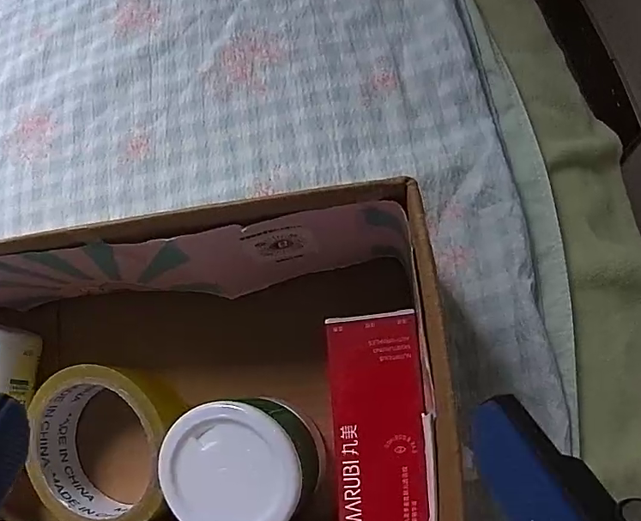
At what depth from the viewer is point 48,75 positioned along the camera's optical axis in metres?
0.355

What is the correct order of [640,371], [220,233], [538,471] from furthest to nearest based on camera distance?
[640,371], [220,233], [538,471]

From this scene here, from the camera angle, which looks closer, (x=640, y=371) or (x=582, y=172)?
(x=640, y=371)

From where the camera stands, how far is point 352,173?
0.969 ft

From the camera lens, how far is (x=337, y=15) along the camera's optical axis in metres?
0.325

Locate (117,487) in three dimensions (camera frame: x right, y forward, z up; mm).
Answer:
(-118, 278, -138)

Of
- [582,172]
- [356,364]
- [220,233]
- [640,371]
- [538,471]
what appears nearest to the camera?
[538,471]

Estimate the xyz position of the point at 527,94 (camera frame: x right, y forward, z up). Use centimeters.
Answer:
(13.1, 29.8, 10.0)

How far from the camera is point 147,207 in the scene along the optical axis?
0.314 m

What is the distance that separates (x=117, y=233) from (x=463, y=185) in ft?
0.592

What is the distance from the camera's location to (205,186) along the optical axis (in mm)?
311

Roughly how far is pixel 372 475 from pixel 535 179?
179 mm

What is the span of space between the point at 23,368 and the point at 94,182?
5.20 inches

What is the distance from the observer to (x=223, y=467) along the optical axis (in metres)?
0.221

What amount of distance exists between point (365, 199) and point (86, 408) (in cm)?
21.8

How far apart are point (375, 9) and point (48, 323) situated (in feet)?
0.972

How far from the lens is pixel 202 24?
33.9cm

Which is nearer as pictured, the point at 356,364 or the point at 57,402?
the point at 356,364

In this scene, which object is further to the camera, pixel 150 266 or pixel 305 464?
pixel 150 266

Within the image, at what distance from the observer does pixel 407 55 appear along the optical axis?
0.309m

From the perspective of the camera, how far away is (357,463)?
8.75 inches

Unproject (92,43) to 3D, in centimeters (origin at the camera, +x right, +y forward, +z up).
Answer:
(-17.1, 35.2, 16.8)

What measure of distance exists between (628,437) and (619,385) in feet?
0.098
